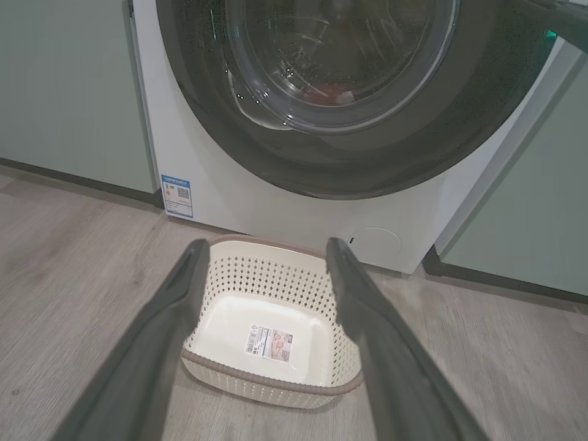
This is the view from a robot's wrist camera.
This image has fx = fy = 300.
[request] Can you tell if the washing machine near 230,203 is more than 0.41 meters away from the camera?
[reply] Yes
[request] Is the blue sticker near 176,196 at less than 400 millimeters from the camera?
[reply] No
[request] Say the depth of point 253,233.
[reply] 71.1 centimeters
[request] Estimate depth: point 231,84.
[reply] 46.9 centimeters
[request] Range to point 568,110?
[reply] 42.0 centimeters
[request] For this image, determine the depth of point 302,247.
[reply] 53.0 centimeters
